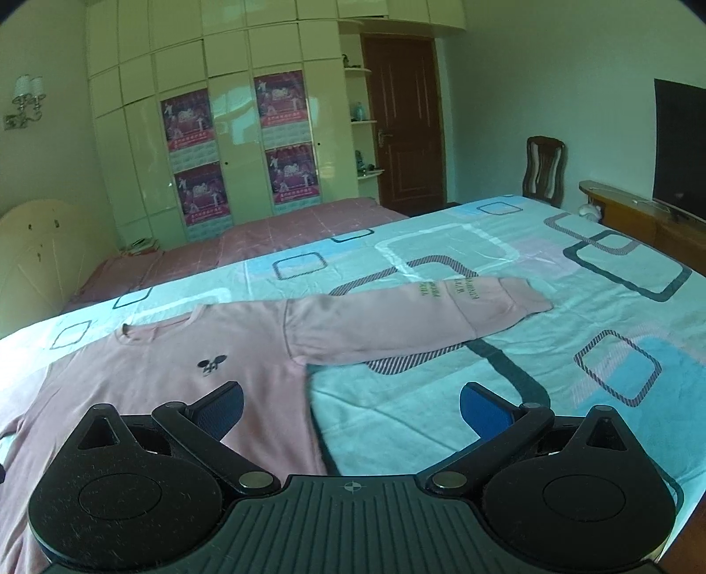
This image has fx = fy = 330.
What's the camera depth reading for the spot at (538,232)?
1: 1.3 m
2: 0.9 m
3: 0.6 m
3
Find the distance between the chair near (545,170) and the camera.
1: 2.1 m
2: 1.4 m
1
Given the spot at (129,248) and the door near (406,119), return the one farther from the camera.
1: the door near (406,119)
2: the spot at (129,248)
1
